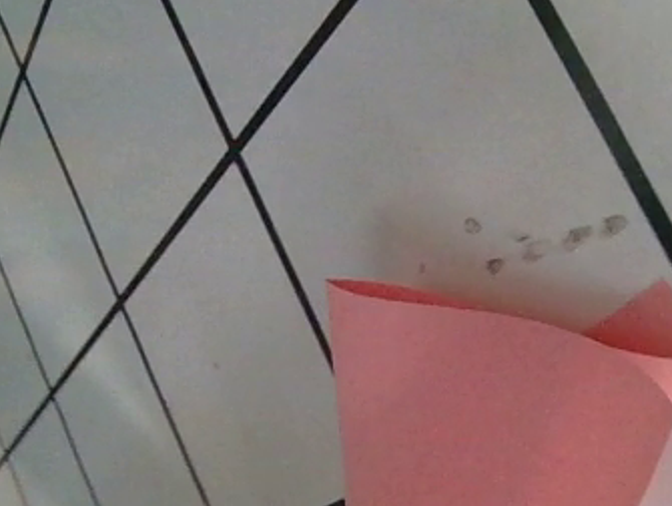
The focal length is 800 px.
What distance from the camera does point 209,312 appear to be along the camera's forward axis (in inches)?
9.91

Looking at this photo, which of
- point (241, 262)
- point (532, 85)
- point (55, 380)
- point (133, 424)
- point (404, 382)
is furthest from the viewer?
point (55, 380)

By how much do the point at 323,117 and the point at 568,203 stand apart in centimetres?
7.1

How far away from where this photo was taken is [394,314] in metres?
0.17

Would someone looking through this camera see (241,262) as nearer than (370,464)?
No

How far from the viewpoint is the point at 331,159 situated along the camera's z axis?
19.6 centimetres

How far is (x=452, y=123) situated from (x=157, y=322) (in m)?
0.15

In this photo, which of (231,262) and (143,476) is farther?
(143,476)

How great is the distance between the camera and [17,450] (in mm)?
427

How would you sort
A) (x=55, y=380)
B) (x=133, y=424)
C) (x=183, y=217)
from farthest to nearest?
(x=55, y=380), (x=133, y=424), (x=183, y=217)

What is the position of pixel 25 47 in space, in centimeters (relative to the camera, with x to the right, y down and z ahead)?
(-11.6, -7.6, 31.9)

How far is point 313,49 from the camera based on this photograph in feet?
0.64

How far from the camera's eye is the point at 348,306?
0.17 meters

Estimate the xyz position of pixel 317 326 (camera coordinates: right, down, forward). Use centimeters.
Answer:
(-0.4, 2.0, 21.1)

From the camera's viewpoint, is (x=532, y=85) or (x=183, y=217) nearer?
(x=532, y=85)

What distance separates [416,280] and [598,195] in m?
0.05

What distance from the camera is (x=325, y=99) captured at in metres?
0.19

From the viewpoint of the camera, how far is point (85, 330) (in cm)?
32.8

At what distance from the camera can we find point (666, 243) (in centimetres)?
13.2

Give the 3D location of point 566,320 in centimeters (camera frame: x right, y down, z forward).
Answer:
(4.5, 1.3, 15.1)

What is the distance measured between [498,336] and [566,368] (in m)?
0.01

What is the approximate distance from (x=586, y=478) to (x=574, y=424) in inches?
0.46

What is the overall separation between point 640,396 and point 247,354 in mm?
130
